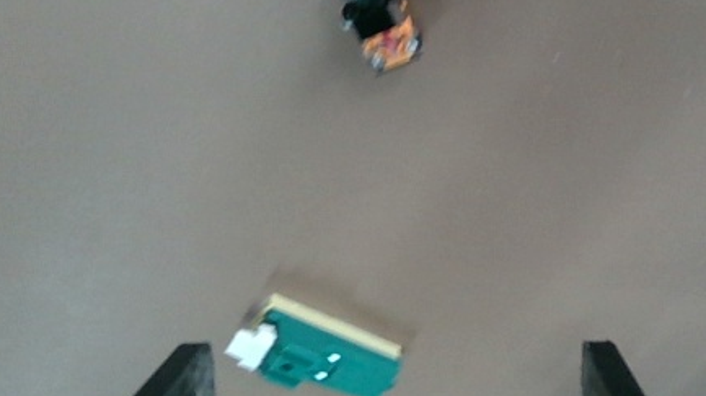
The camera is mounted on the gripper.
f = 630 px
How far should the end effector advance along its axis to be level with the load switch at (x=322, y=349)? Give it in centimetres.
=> Roughly 31.1cm.
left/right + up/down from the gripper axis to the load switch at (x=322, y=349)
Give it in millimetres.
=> 77mm left, 146mm down.
